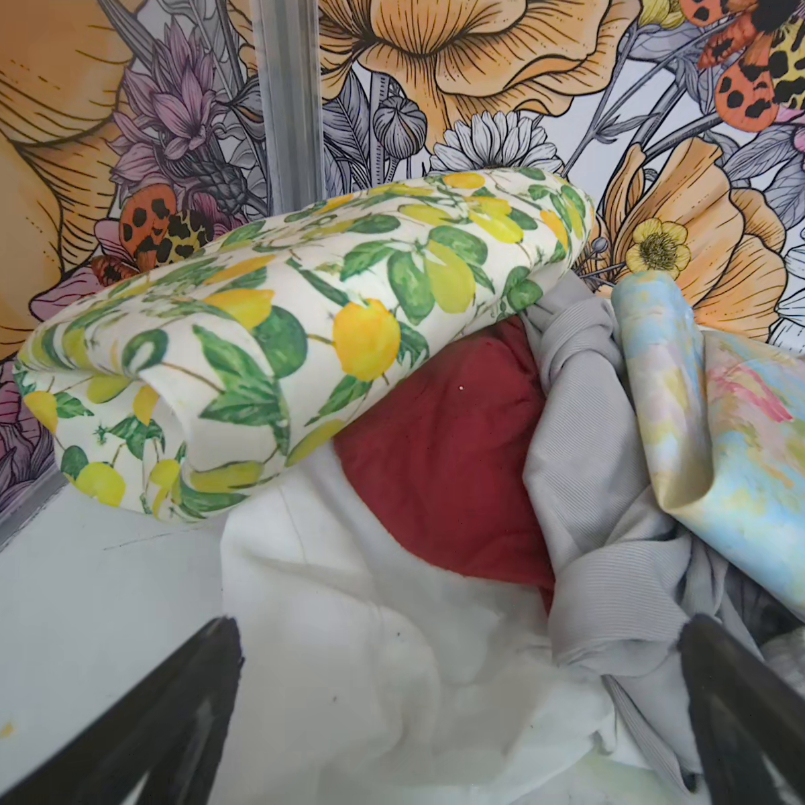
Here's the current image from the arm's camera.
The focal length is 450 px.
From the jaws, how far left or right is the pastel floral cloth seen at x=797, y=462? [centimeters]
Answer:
13.4 centimeters to the right to line up with the pastel floral cloth seen at x=797, y=462.
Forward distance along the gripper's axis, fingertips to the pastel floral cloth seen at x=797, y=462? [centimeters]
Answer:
Around 8.3 centimeters forward.
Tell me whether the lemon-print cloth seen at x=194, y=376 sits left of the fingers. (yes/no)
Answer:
Yes
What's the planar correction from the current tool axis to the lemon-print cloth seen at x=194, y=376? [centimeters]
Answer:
To center the lemon-print cloth seen at x=194, y=376 on the tool axis, the gripper moves 5.5 centimeters to the left and 4.7 centimeters up.
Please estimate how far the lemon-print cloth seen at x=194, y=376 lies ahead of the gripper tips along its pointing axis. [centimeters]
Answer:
It's 2.5 centimeters.
